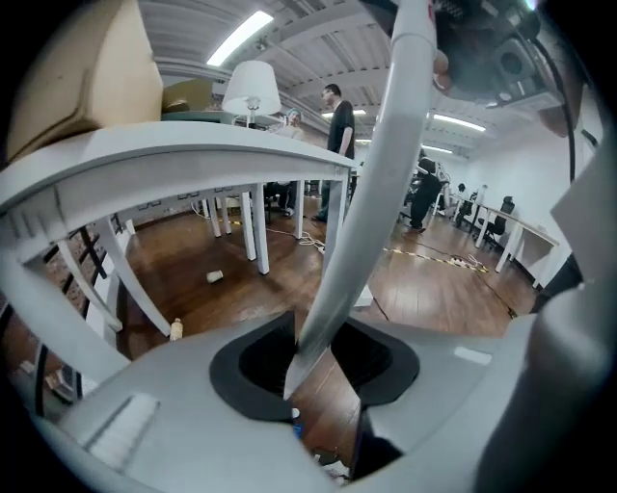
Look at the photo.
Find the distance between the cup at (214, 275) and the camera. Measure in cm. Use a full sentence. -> The cup at (214, 275) lies at roughly 90.6 cm from the camera.
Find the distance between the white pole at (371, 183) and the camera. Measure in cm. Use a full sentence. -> The white pole at (371, 183) lies at roughly 5.5 cm from the camera.
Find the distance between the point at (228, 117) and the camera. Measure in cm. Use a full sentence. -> The point at (228, 117) lies at roughly 26.4 cm from the camera.
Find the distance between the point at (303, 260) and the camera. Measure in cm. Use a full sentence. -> The point at (303, 260) lies at roughly 124.3 cm from the camera.
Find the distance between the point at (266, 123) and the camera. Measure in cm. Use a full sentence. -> The point at (266, 123) lies at roughly 268.4 cm from the camera.
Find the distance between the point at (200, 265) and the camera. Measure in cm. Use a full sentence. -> The point at (200, 265) lies at roughly 106.0 cm from the camera.
